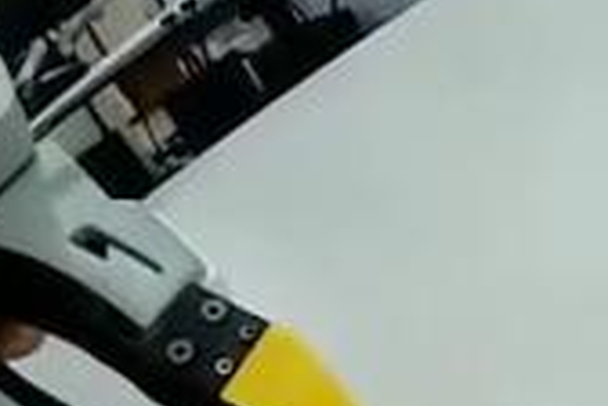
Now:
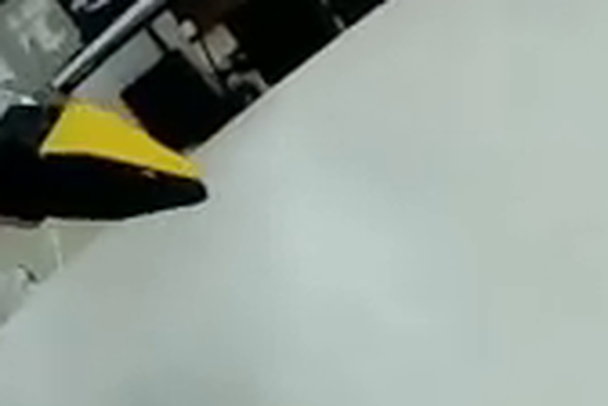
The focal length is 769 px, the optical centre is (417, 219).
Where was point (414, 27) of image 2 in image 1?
[327, 98]
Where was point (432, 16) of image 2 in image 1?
[343, 89]
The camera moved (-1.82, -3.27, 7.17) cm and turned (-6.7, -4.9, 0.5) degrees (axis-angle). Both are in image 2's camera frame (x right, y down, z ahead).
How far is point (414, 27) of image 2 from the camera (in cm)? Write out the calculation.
Same point in image 1: (327, 98)
Lens distortion: small
Corrected for the turn = (327, 98) rotated by (6.7, 4.9, -0.5) degrees = (390, 5)
Disparity in x = 390 - 414 = -24 px
Pixels from centre = 390 - 417 = -27 px
Depth = (focal length * move right - pixels from centre * move ahead) / disparity = (769 * (-1.82) - (-27) * 7.17) / (-24) = (-1399.58 - (-193.59)) / (-24) = -1205.99 / (-24) = 50.2 cm
